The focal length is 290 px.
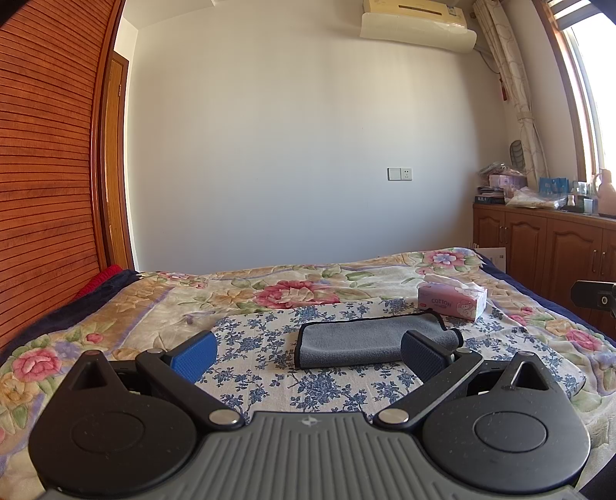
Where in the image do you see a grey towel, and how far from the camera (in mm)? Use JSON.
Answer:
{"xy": [357, 339], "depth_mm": 521}

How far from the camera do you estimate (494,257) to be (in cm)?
154.7

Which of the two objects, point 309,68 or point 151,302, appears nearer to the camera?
point 151,302

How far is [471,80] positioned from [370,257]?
162.4 centimetres

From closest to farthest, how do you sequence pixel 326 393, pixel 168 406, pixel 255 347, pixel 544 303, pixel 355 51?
pixel 168 406 → pixel 326 393 → pixel 255 347 → pixel 544 303 → pixel 355 51

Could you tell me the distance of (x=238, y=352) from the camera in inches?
20.20

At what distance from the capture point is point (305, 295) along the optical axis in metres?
0.884

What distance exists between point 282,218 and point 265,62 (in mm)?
1102

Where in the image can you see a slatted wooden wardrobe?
[42,173]

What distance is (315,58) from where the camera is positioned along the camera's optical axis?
5.131ft

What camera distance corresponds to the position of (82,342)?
48.1 centimetres

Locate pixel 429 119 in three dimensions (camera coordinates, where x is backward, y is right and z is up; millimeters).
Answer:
(-1683, 819, 1019)

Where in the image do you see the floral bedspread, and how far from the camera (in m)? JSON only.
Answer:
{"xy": [293, 285], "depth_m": 0.969}

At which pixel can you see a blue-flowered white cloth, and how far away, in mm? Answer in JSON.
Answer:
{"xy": [261, 346], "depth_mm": 533}

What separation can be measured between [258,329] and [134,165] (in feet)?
5.879

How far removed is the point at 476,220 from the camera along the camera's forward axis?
71.21 inches

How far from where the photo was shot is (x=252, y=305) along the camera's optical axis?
809 mm

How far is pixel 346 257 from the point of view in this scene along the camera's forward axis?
1897mm

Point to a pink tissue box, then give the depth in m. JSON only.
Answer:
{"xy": [452, 301], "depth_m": 0.581}

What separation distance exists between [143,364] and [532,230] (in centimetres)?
171.0

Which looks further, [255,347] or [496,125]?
[496,125]

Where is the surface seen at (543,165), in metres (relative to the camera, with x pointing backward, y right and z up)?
(-1.306, 1.495, 0.653)
